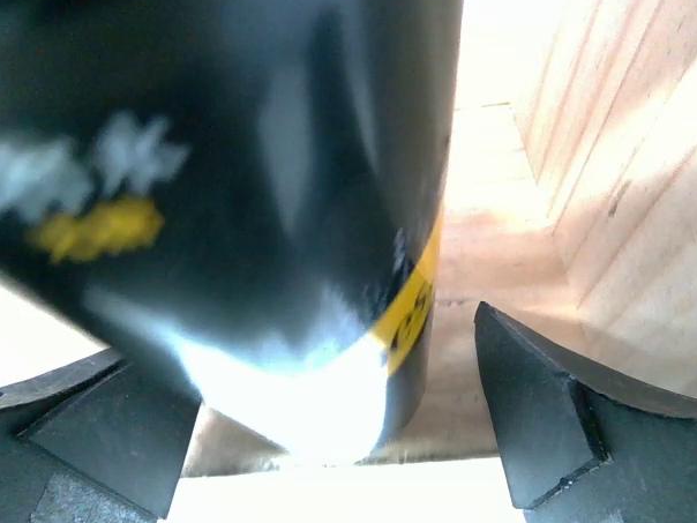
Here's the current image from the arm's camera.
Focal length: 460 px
Of the spot at (448, 316) and the spot at (626, 97), the one sitting further away is the spot at (448, 316).
Straight-line distance, the spot at (546, 186) to the spot at (466, 94): 63 mm.
The spot at (466, 94) lies at roughly 204 mm from the camera.
Measured point to point, the spot at (448, 316) and the spot at (652, 241) are 65 mm apart.
The spot at (652, 241) has a depth from the camera of 104 mm.
The z-distance from the camera to the spot at (546, 186) is 169 mm.
